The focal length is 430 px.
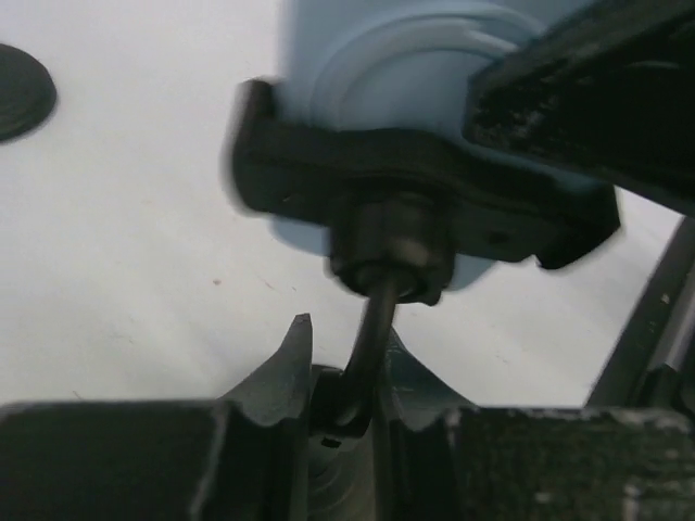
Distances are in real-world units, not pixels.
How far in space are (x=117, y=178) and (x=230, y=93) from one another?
0.462 ft

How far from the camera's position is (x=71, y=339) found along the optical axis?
0.254 metres

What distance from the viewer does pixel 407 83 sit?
0.089 metres

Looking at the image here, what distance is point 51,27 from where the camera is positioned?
395mm

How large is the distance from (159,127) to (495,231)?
342 millimetres

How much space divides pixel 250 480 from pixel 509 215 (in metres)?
0.077

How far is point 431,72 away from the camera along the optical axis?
0.284 feet

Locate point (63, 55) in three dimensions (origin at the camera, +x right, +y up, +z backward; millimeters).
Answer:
(-259, 187, -378)

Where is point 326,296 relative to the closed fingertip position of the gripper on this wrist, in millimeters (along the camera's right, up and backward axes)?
(-16, -7, -161)

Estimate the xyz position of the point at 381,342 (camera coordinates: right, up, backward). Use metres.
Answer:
(0.007, -0.018, -0.097)

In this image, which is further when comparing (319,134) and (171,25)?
(171,25)

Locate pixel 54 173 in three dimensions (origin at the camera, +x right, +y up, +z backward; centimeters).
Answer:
(-22.1, 6.8, -31.3)

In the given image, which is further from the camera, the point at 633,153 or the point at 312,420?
the point at 312,420

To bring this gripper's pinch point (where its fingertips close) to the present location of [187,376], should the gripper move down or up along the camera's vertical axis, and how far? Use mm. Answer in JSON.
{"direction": "down", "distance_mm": 51}

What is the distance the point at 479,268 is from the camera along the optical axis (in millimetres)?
129

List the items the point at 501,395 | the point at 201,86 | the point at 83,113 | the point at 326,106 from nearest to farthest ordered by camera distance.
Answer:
the point at 326,106 < the point at 501,395 < the point at 83,113 < the point at 201,86

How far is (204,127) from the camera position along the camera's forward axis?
1.221ft

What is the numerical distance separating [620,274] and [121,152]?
1.492 ft

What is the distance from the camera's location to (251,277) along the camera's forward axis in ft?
1.002

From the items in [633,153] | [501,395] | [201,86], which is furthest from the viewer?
[201,86]

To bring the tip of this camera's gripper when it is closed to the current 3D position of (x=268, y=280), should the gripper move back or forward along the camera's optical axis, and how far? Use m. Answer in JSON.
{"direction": "forward", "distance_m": 0.157}

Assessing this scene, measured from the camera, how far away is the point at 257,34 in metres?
0.463

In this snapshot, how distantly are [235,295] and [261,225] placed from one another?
6.5 centimetres

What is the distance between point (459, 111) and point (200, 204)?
0.275 m

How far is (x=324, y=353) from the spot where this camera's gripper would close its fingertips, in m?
0.146

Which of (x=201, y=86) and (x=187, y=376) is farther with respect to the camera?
(x=201, y=86)

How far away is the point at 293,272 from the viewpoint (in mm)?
315
